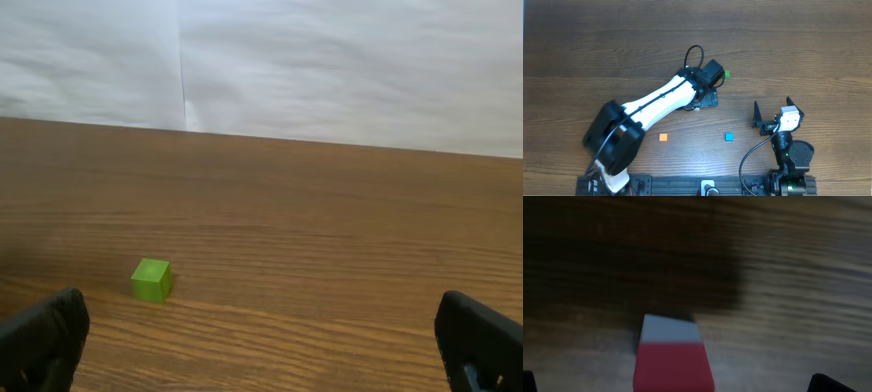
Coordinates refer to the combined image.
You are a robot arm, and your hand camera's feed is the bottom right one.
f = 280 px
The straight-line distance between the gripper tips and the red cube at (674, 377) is 1.2 centimeters.
